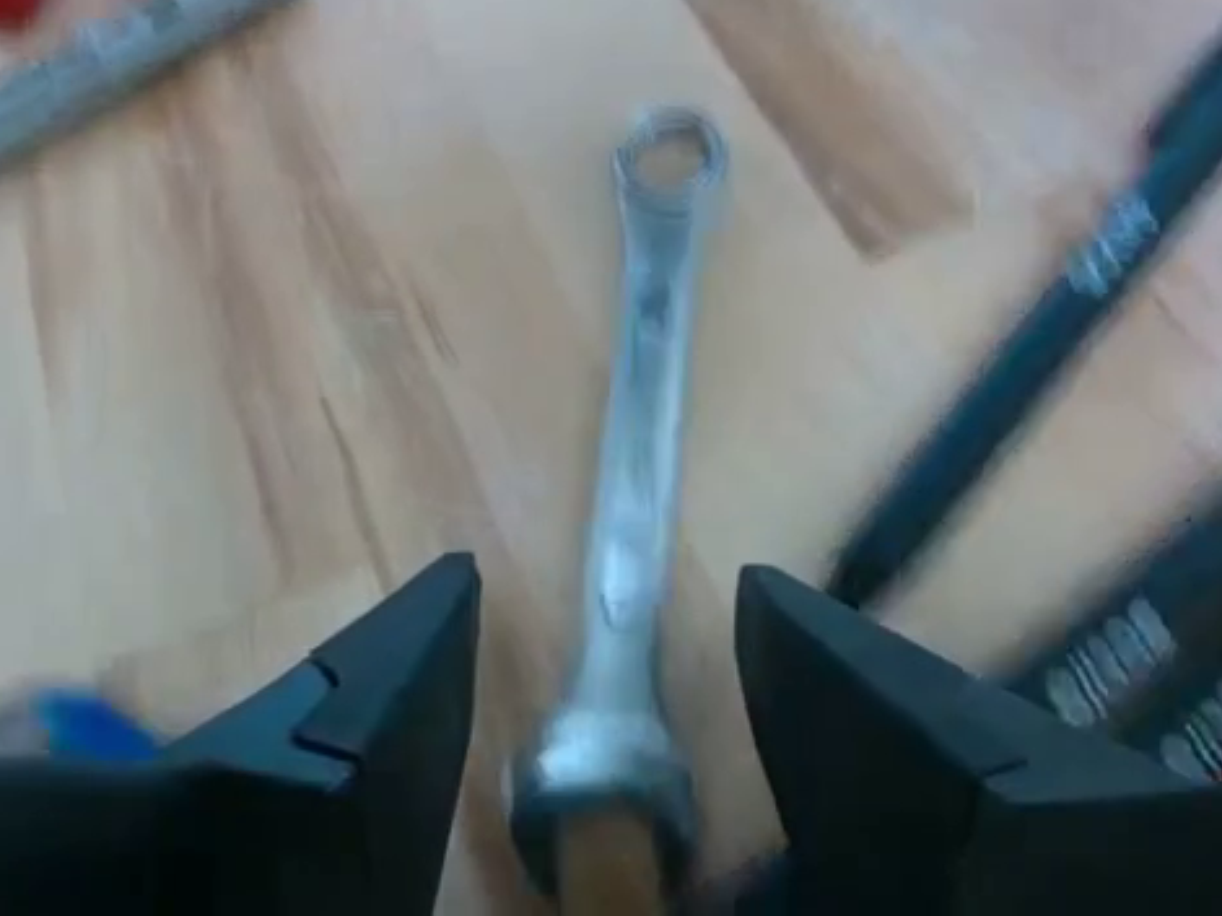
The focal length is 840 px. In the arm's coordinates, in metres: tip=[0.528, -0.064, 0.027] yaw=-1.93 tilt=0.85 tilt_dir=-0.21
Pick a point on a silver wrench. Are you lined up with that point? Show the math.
Silver wrench: pixel (631, 450)
Spot straight below the gripper: (617, 621)
Gap right in the image ≈ 0.003 m
Gap up in the image ≈ 0.026 m
Image right, in the arm's axes = (cos(yaw), sin(yaw)) = (cos(-1.93), sin(-1.93)) = (-0.352, -0.936)
Image up, in the arm's axes = (-sin(yaw), cos(yaw)) = (0.936, -0.352)
Move = gap right · image right + gap up · image up = 0.003 · (-0.352, -0.936) + 0.026 · (0.936, -0.352) = (0.023, -0.012) m
Target = tip + move = (0.528, -0.064) + (0.023, -0.012) = (0.551, -0.076) m
Distance to move = √(0.023² + (-0.012)²) = 0.026 m
Lined up (within 0.02 m)? 0.026 ≥ 0.02, so no
